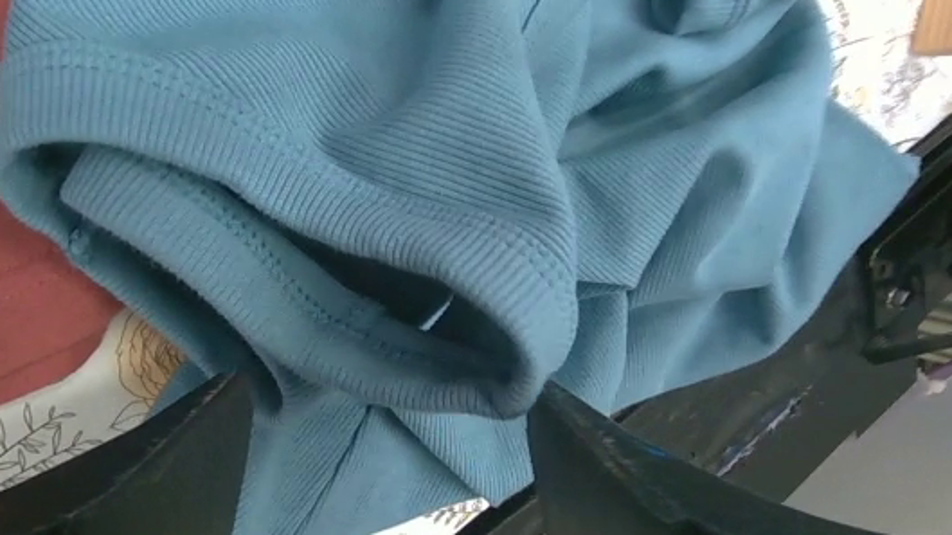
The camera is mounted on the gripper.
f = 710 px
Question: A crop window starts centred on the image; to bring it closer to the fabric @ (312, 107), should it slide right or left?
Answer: left

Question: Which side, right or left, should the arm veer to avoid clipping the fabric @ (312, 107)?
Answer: right

